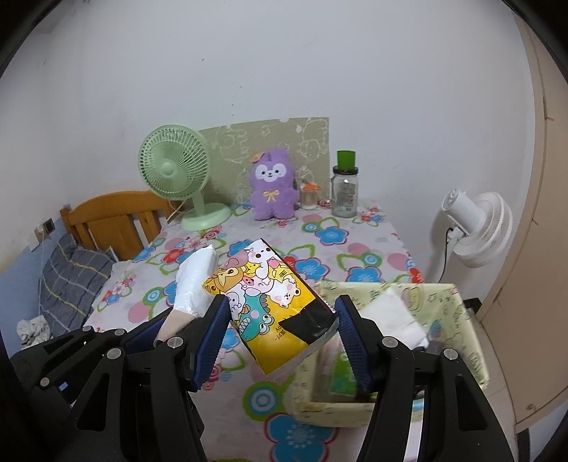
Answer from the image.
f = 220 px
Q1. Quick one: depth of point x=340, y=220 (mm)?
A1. 592

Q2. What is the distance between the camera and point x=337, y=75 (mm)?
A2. 500

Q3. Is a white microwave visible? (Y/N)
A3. N.

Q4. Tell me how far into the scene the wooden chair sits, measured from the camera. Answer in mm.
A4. 808

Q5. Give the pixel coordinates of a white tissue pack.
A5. x=390, y=316

